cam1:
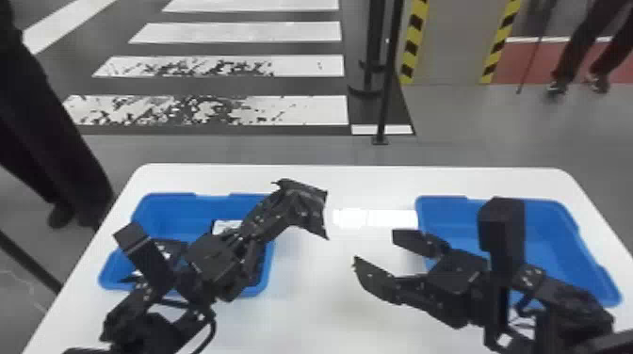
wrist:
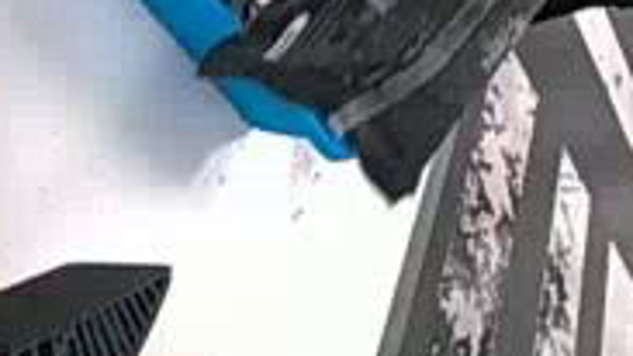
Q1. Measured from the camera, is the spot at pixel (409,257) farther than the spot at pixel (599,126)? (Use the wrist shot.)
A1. No.

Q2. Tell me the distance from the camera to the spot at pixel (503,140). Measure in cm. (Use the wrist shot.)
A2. 283 cm.

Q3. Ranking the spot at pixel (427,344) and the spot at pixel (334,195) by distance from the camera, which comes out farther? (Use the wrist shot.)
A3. The spot at pixel (427,344).

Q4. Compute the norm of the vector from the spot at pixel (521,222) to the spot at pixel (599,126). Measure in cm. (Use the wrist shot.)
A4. 142 cm.

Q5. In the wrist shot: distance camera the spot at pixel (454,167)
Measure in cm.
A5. 247 cm.

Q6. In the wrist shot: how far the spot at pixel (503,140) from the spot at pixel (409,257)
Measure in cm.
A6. 87 cm.

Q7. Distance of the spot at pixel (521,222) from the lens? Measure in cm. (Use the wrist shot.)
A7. 287 cm.

